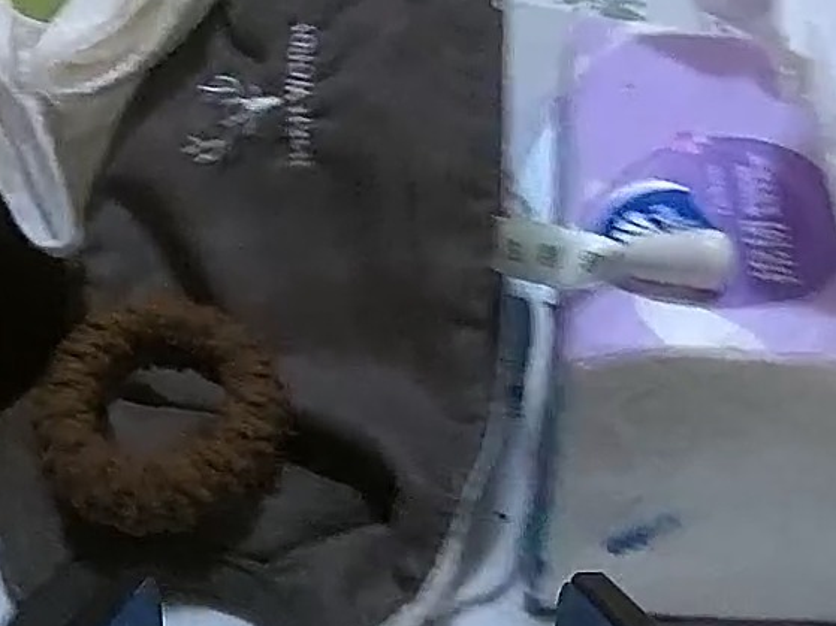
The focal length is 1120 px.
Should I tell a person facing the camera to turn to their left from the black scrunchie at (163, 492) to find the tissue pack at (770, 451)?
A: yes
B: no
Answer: A
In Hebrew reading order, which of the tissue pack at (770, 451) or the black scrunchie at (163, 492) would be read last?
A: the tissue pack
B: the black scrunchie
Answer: B
